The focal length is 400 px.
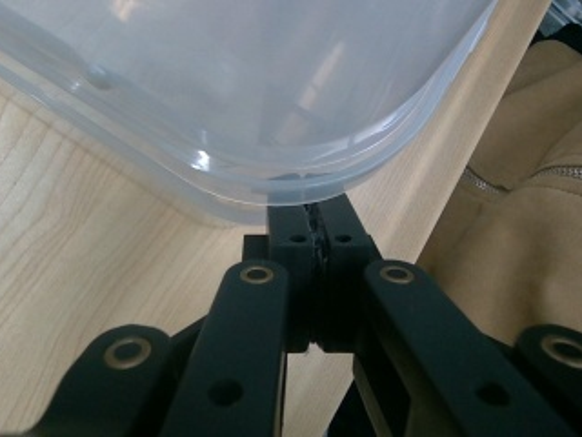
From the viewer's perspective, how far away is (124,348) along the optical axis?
0.060 meters

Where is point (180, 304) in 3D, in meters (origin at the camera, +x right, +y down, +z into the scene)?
(-0.059, 0.046, 0.209)

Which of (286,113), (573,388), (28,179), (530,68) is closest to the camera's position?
(573,388)

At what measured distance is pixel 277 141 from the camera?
235 mm

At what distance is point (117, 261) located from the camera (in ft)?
0.663

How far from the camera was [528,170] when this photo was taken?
0.936 feet

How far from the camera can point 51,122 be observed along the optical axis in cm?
19.9

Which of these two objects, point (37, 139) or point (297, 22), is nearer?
point (37, 139)

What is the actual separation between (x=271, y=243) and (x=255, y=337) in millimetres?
30

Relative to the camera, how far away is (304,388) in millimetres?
223

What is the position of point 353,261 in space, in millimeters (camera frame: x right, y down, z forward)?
(13, 9, 86)

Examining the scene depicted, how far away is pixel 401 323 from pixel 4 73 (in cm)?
22.8

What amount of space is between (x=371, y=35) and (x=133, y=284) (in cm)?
20.7

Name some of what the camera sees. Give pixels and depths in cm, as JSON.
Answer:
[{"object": "box", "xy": [251, 82], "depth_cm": 23.2}]

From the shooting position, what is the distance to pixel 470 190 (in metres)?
0.292

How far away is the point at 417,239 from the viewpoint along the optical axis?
251 millimetres

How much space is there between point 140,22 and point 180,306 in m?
0.159

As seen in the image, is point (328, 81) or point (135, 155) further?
point (328, 81)
